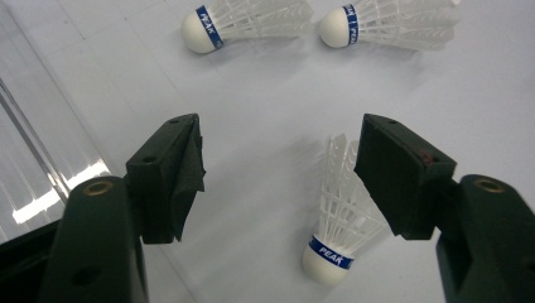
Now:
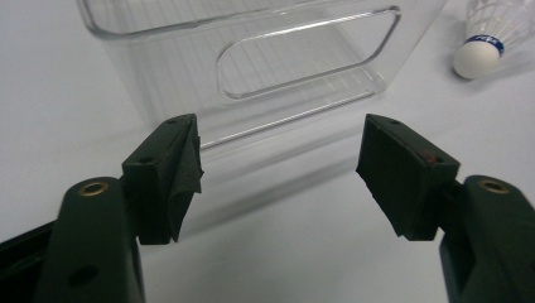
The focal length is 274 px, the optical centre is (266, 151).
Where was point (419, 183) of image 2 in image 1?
on the gripper
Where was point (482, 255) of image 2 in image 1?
on the gripper
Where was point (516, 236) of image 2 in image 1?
on the gripper
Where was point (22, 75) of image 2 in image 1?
out of view
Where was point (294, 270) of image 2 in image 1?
out of view
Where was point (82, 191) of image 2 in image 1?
on the gripper
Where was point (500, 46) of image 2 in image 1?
[345, 263]
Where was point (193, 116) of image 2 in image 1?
on the gripper
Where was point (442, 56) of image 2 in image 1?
[295, 234]
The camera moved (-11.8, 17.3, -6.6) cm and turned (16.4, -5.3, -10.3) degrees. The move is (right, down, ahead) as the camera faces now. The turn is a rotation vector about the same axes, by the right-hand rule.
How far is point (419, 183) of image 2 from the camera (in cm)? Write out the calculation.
In image 1: it moves with the camera, so can't triangulate
Depth ≈ 7.7 cm
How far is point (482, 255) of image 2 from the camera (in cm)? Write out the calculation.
In image 1: it moves with the camera, so can't triangulate
Depth ≈ 5.6 cm
